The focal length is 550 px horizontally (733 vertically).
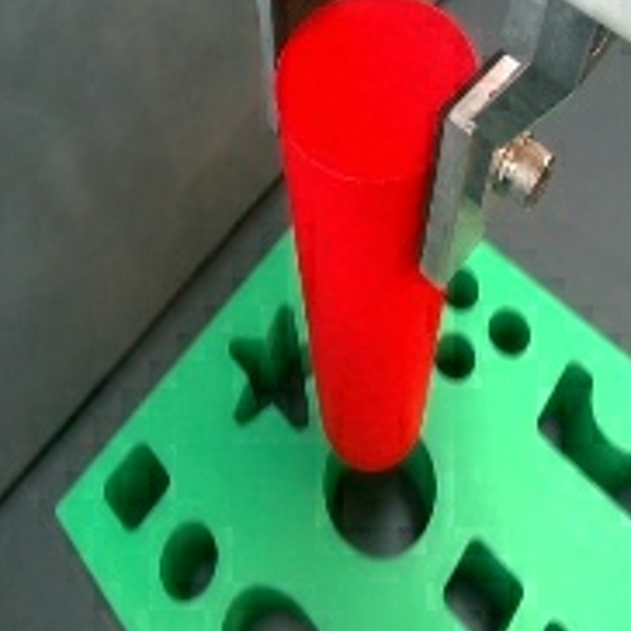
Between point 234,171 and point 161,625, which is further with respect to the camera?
point 234,171

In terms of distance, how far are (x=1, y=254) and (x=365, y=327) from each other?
242mm

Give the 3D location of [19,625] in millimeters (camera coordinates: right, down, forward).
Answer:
(-155, 122, 293)

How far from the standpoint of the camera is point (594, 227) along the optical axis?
356 millimetres

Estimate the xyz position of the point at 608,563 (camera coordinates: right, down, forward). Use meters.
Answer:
(0.127, 0.081, 0.233)

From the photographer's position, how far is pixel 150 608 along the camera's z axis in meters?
0.243

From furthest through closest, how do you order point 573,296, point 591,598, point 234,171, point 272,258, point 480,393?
point 234,171, point 573,296, point 272,258, point 480,393, point 591,598

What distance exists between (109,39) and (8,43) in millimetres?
54

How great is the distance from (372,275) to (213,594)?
15.6cm

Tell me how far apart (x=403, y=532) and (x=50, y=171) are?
0.821ft

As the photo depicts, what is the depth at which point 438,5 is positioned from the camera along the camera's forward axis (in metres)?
0.454

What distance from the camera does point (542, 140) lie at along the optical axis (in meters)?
0.387

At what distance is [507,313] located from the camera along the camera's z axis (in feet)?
0.945

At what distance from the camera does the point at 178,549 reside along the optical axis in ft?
0.866

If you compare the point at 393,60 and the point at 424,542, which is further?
the point at 424,542

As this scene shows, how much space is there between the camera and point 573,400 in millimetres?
286

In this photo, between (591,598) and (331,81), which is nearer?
(331,81)

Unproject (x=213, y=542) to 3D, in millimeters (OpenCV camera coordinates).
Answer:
(-50, 84, 274)

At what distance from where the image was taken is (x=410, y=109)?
4.79 inches

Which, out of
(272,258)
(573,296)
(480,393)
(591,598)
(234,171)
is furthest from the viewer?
(234,171)

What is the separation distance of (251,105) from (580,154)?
237mm

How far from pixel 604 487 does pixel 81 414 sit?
0.300 metres

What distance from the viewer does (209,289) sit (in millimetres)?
365
